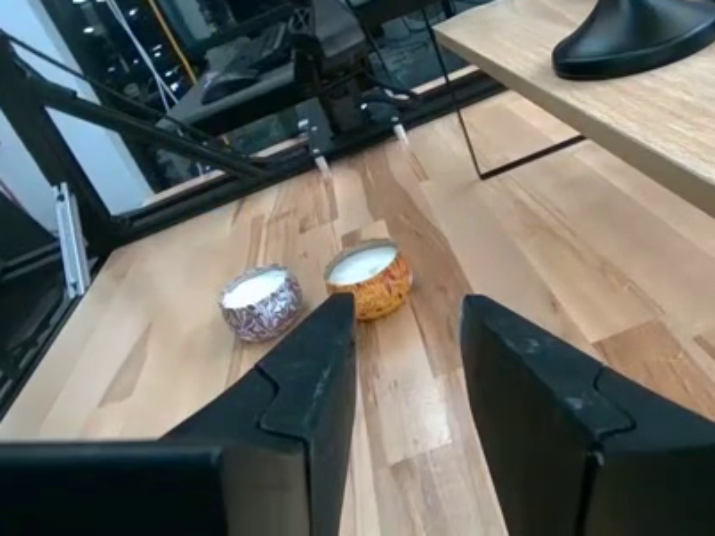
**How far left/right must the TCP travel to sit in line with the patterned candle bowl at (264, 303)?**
86 millimetres left

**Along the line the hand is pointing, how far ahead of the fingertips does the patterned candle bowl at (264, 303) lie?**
283 millimetres

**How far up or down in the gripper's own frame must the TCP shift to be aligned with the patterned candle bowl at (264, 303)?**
154 millimetres down

